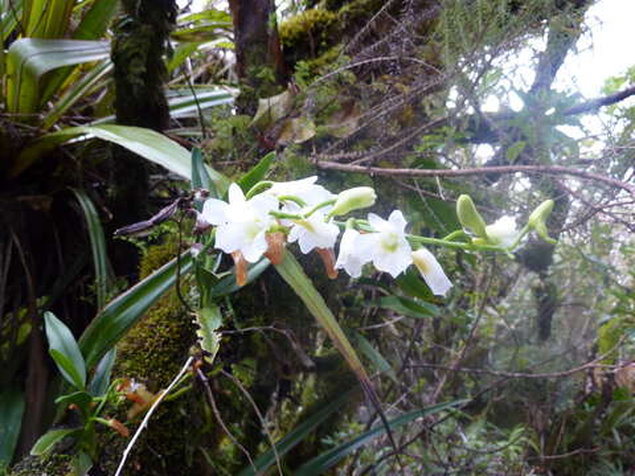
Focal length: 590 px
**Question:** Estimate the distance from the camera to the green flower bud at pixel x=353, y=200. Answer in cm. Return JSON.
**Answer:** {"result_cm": 22.4}

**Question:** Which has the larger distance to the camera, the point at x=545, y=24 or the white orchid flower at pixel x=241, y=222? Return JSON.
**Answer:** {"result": "point at x=545, y=24"}

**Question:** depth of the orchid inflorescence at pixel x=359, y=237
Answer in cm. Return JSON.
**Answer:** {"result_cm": 23.0}

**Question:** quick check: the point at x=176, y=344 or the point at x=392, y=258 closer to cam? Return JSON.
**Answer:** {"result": "point at x=392, y=258"}

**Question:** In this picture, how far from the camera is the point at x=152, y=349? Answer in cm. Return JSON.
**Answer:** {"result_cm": 31.2}

